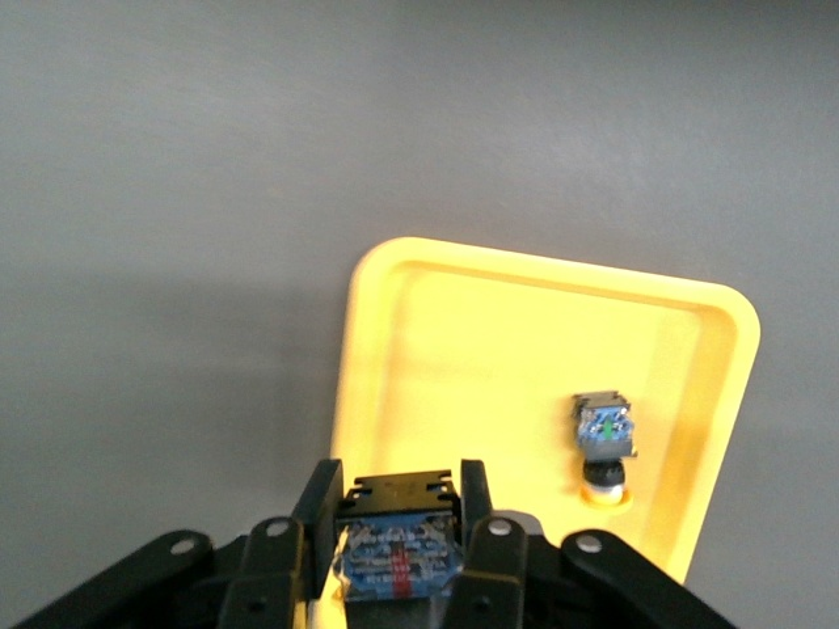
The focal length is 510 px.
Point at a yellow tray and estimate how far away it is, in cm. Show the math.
Pixel: (473, 343)
Endpoints: (347, 327), (726, 441)
Span in the image = √((726 − 347)² + (441 − 327)²) = 396 px
True span ≈ 27.0 cm
Distance from the camera = focal length × true span ÷ span in the image = 510 × 27.0 ÷ 396 = 34.8 cm
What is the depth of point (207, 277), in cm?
35.7
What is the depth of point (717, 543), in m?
0.395
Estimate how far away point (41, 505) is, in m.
0.404
